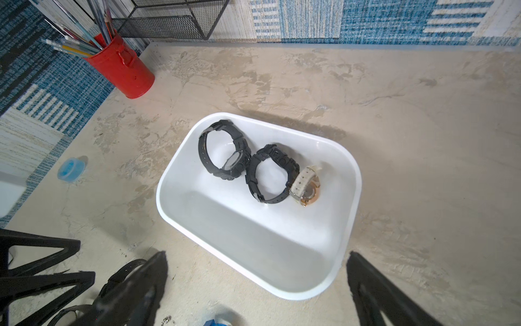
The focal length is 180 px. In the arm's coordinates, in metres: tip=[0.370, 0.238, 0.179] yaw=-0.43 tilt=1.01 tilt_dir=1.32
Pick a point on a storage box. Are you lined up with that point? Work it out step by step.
Storage box: pixel (356, 183)
Spot straight below the gripper: (292, 271)
Error right in the image ≈ 0.080 m
Error up in the image ≈ 0.074 m
Image right, in the arm's axes = (cos(yaw), sin(yaw)) = (cos(-0.43), sin(-0.43)) = (0.909, -0.417)
Image up, in the arm's axes = (-sin(yaw), cos(yaw)) = (0.417, 0.909)
Move = error right * image right + error up * image up = 0.080 * (0.909, -0.417) + 0.074 * (0.417, 0.909) = (0.104, 0.034) m
Goal = tip + move = (0.370, 0.238) + (0.104, 0.034) = (0.474, 0.272) m
Length of the move = sqrt(0.104^2 + 0.034^2) = 0.109 m
Lined up (within 0.02 m)? 0.109 >= 0.02, so no
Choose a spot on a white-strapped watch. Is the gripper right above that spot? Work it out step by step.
White-strapped watch: pixel (305, 183)
Spot straight below the gripper: (292, 271)
Error right in the image ≈ 0.029 m
Error up in the image ≈ 0.084 m
Image right, in the arm's axes = (cos(yaw), sin(yaw)) = (cos(-0.43), sin(-0.43)) = (0.909, -0.417)
Image up, in the arm's axes = (-sin(yaw), cos(yaw)) = (0.417, 0.909)
Move = error right * image right + error up * image up = 0.029 * (0.909, -0.417) + 0.084 * (0.417, 0.909) = (0.061, 0.064) m
Goal = tip + move = (0.370, 0.238) + (0.061, 0.064) = (0.431, 0.302) m
Length of the move = sqrt(0.061^2 + 0.064^2) = 0.088 m
Lined up (within 0.02 m)? 0.088 >= 0.02, so no
